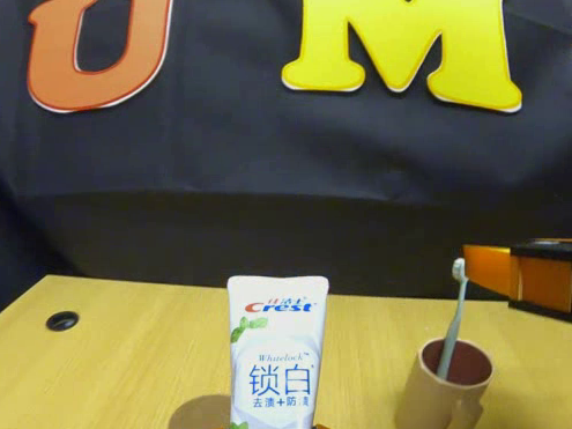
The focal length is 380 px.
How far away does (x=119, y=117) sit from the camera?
53.0 centimetres

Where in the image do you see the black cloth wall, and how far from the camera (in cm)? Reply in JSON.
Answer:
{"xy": [229, 160], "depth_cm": 53.0}

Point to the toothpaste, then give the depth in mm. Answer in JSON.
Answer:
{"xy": [276, 402], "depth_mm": 112}

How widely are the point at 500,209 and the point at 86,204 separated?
2.198 ft

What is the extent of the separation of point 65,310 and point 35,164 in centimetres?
31.0

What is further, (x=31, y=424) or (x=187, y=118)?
(x=187, y=118)

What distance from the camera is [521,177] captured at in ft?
1.62

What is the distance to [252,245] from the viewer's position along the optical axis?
1.801 feet

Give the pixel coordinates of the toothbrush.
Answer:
(453, 328)

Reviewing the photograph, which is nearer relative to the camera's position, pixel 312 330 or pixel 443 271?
pixel 312 330

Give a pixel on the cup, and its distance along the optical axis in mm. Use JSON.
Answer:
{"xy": [445, 392], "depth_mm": 245}

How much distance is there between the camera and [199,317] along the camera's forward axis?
48.0 centimetres

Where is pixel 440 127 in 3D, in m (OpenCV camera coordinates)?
(0.224, -0.153, 0.496)

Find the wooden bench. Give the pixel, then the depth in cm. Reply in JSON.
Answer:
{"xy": [22, 413], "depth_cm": 26.2}

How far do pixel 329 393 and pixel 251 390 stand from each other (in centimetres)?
27.7

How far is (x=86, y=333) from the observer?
41.8 cm

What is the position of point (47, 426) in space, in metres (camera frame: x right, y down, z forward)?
(-0.246, 0.230, 0.254)

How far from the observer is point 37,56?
1.709 feet

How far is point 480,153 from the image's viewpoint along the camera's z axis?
1.622 ft

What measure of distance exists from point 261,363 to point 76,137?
0.58m

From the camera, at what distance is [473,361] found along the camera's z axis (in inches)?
11.18

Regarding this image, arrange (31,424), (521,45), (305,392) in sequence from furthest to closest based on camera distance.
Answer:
1. (521,45)
2. (31,424)
3. (305,392)
